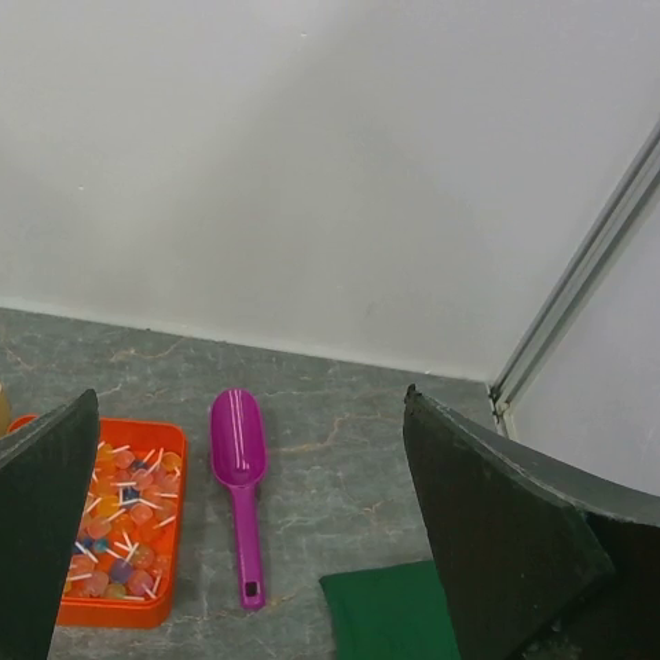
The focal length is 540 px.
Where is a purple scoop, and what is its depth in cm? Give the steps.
Position in the image: (237, 420)
Edge pixels: (238, 389), (238, 569)
Span in pixels = 569 - 389 = 180 px
Actual span: about 18.9 cm
Depth = focal length * actual span / span in pixels = 540 * 18.9 / 180 = 56.7 cm
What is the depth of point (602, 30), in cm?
46.2
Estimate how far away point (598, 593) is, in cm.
6.5
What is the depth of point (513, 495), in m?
0.09
